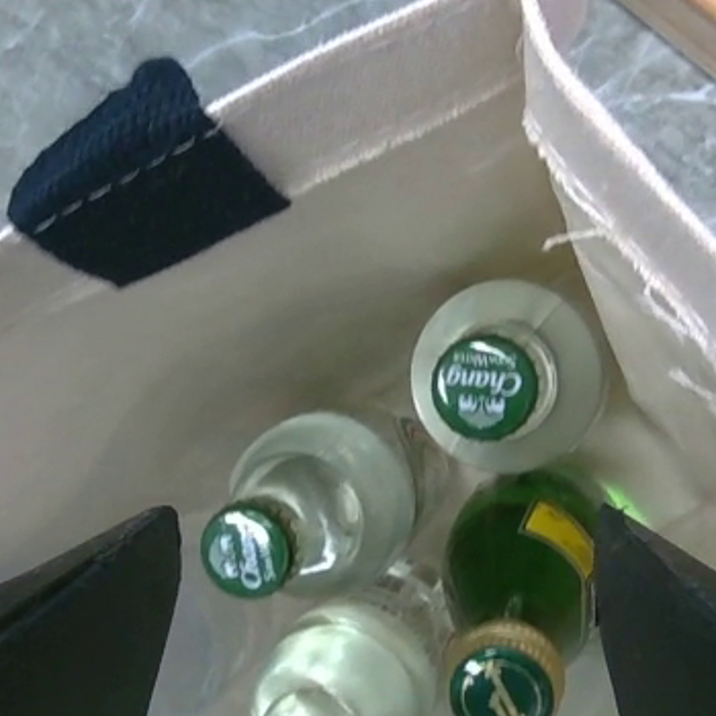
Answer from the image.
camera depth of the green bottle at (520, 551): 24.9 centimetres.
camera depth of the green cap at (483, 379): 20.1 centimetres.
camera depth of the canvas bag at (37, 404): 18.5 centimetres.
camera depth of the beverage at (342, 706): 25.6 centimetres.
